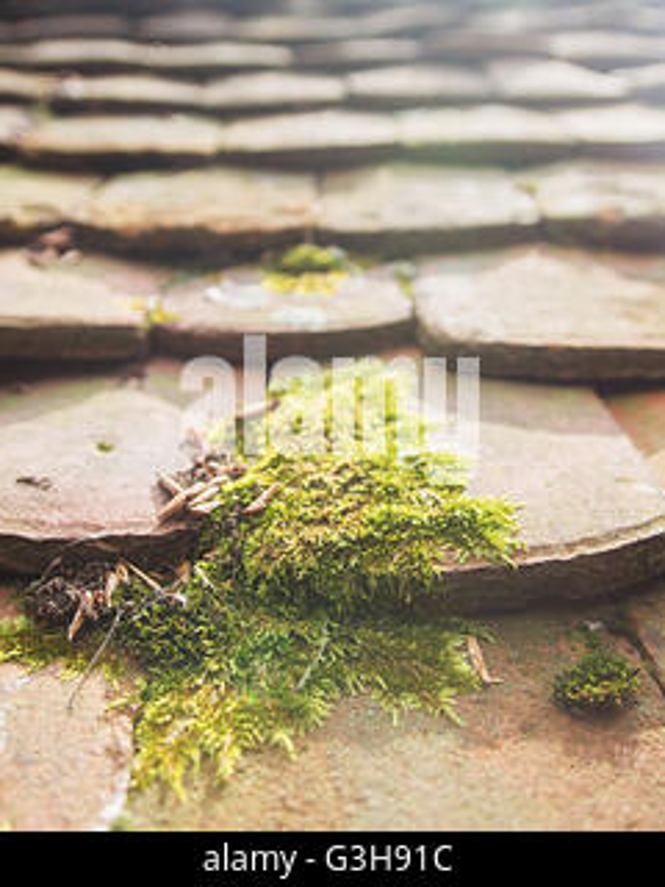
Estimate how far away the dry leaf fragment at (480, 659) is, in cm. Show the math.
Edge pixels: (467, 635), (495, 684)
Real size ≈ 3.0 cm
Size in pixels = sqrt((495 - 467)^2 + (684 - 635)^2) = 56 px
Focal length ≈ 1440 px
Distance from the camera = focal length * real size / size in pixels = 1440 * 3.0 / 56 = 77.1 cm
